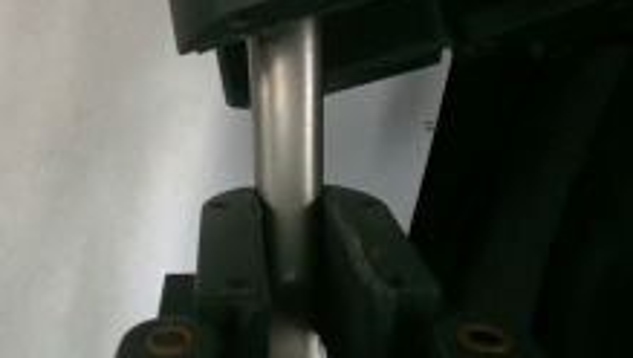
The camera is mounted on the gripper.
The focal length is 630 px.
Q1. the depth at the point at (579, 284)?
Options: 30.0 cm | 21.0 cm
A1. 21.0 cm

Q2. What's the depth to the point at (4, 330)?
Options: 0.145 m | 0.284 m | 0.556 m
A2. 0.145 m

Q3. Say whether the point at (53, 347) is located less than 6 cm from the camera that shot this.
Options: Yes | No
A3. No

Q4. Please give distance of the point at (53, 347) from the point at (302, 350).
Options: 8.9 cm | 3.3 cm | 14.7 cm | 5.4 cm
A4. 8.9 cm

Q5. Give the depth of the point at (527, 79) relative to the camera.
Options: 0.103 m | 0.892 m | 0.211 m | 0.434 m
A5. 0.211 m

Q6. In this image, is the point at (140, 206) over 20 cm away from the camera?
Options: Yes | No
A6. No

